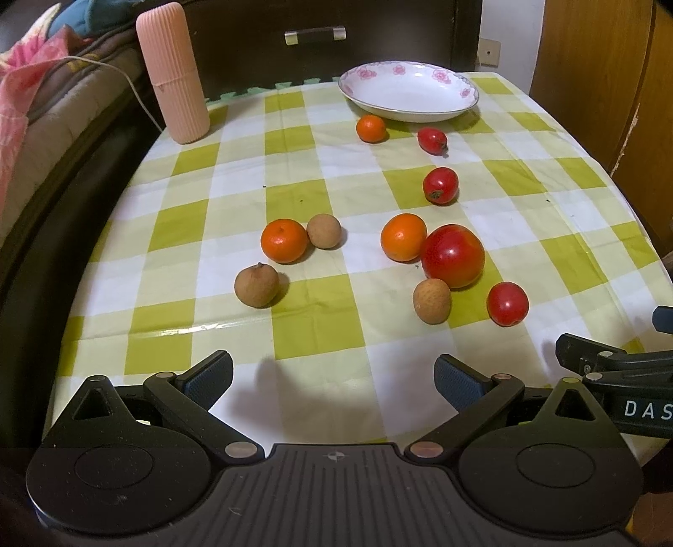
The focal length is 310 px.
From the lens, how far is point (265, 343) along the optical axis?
193mm

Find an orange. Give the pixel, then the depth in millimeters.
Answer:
(403, 237), 209 millimeters

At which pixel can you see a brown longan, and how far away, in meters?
(432, 301), 0.184 meters

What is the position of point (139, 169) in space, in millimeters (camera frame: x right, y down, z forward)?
(-246, -145, 321)

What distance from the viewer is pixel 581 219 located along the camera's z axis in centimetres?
24.0

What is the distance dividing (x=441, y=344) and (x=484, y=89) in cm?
43.6

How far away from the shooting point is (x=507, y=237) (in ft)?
0.769

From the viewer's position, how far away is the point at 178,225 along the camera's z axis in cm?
25.9

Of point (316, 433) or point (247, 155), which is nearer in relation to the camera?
point (316, 433)

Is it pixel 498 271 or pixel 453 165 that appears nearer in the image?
pixel 498 271

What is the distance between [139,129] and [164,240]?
289mm

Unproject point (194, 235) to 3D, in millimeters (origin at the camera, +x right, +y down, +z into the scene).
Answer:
(-121, -43, 250)

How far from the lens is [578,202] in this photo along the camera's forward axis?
25.2 centimetres

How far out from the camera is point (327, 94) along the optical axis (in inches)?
15.46

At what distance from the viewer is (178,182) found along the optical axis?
0.298 metres

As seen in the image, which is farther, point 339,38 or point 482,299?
point 339,38

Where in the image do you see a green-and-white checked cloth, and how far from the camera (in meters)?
(294,332), 0.197 meters

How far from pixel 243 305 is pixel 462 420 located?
170 millimetres

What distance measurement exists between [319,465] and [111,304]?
23.9 centimetres

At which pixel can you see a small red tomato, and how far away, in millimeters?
(432, 140), 287 millimeters

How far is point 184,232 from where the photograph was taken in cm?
25.3
